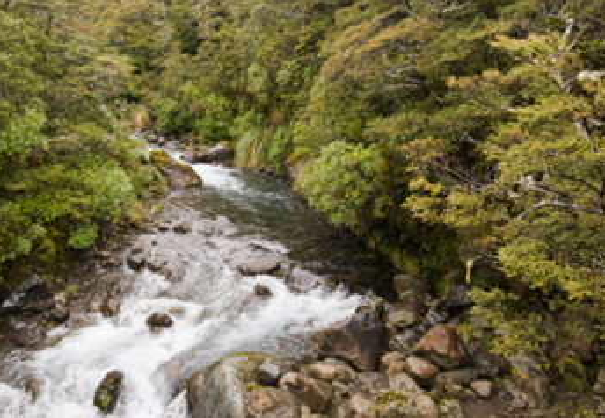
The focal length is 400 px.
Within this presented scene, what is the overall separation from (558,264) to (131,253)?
38.6 feet

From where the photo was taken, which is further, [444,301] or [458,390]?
[444,301]

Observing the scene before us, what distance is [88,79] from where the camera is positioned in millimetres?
13306

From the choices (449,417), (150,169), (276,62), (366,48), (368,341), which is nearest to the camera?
(449,417)

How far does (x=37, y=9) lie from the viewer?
13411mm

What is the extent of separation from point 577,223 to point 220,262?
971 cm

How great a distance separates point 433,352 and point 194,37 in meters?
40.3

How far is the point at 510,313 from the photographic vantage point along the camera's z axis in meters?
9.29

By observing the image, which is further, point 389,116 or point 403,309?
point 389,116

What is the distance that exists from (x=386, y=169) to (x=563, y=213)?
5.65 m

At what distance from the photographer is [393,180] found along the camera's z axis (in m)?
12.8

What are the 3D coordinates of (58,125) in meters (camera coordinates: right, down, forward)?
(-8.32, -2.84, 12.08)

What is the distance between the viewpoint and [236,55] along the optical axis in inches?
1234

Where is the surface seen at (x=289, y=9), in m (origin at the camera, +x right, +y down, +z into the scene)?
(-0.96, -11.38, 22.47)

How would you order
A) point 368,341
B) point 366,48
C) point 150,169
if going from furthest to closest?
point 150,169, point 366,48, point 368,341

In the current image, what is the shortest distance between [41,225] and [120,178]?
313 cm

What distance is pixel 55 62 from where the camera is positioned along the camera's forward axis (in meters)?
12.2

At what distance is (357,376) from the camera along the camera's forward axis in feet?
30.2

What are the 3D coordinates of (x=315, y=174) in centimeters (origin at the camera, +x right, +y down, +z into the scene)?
(23, -114, 1312)

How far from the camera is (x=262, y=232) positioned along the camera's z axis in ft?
54.9

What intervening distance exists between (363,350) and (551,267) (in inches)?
165

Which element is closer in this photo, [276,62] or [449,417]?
[449,417]

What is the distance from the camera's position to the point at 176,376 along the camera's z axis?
8903 millimetres
